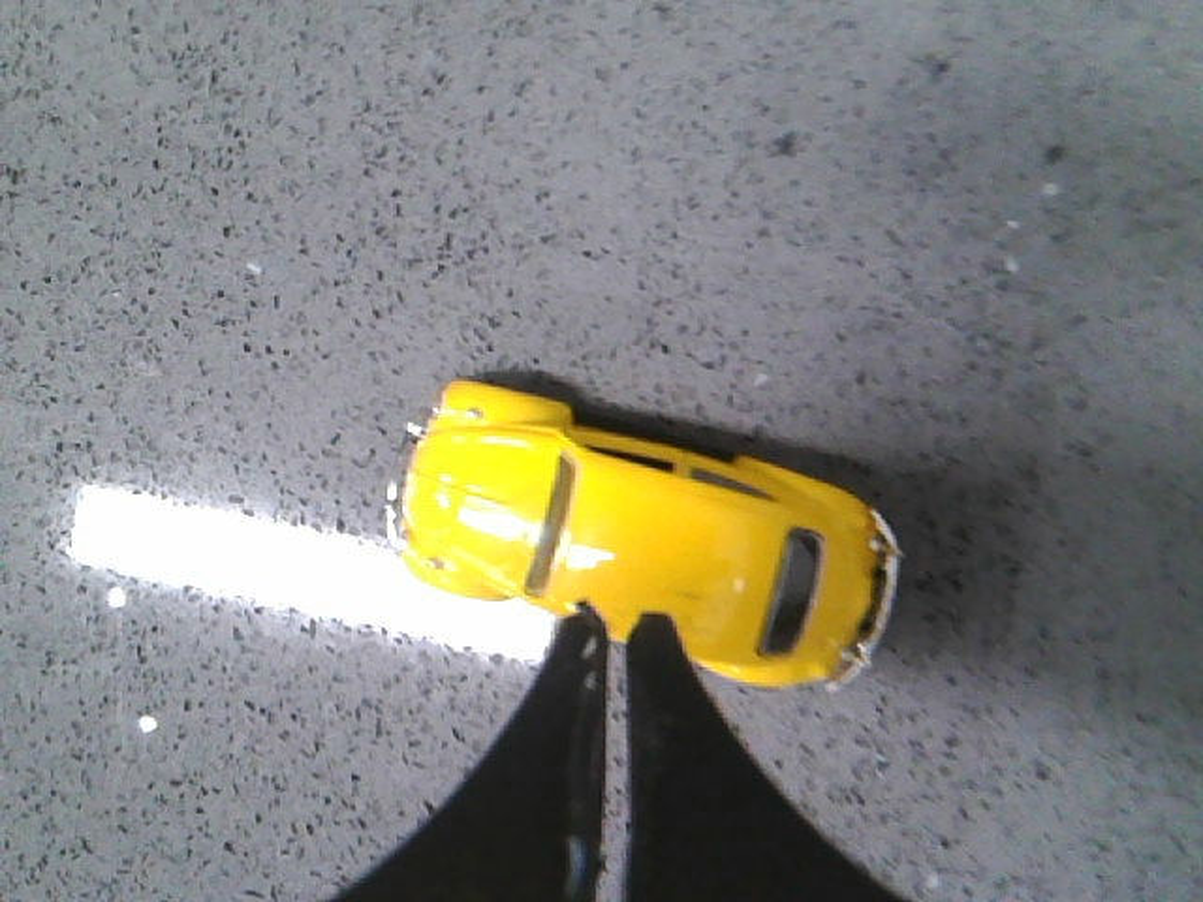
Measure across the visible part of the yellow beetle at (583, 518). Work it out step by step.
True size ≈ 10.9 cm
Edge pixels: (410, 465), (888, 613)
Size in the image = √((888 - 410)² + (613 - 465)²) = 500 px
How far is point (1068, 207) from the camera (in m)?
0.210
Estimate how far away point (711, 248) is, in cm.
21.7
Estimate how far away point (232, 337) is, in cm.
22.7
